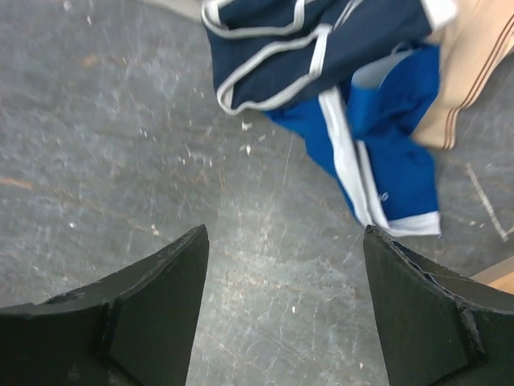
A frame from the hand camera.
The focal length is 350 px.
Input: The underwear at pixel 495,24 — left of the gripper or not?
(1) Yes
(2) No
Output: 2
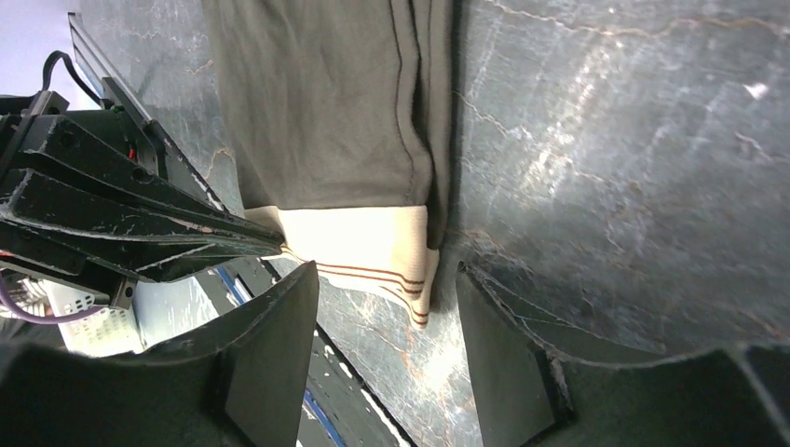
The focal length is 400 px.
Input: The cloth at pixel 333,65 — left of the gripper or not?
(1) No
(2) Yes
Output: 2
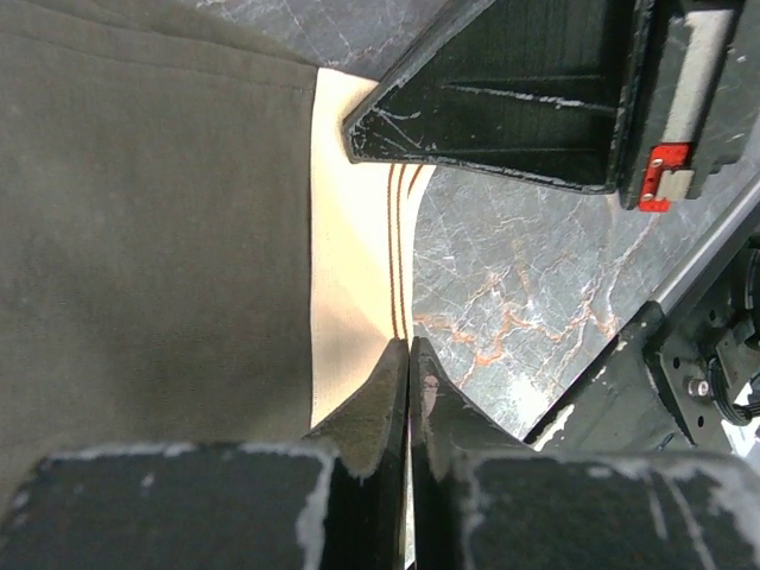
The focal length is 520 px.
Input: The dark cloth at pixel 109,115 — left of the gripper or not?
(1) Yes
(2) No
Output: 1
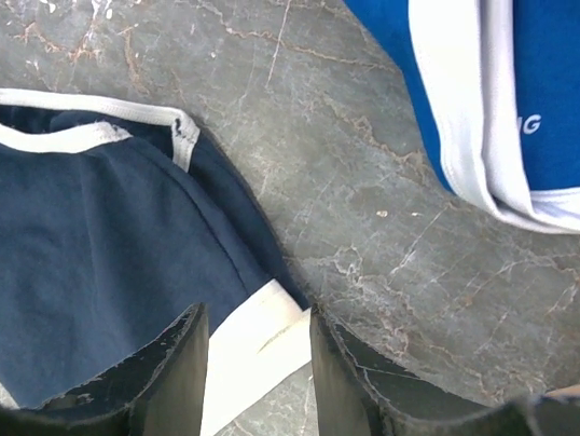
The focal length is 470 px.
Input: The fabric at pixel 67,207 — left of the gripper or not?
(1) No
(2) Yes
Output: 2
